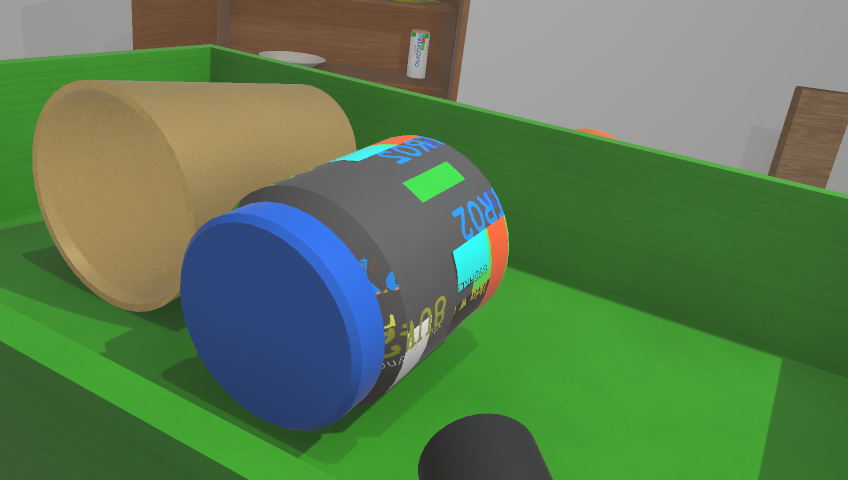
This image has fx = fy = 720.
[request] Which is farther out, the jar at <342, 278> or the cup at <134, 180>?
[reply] The cup
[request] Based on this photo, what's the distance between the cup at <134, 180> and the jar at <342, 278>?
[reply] Around 16.6 cm
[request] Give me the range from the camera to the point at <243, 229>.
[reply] Around 19.7 cm
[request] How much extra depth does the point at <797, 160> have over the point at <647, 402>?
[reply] Around 219.5 cm
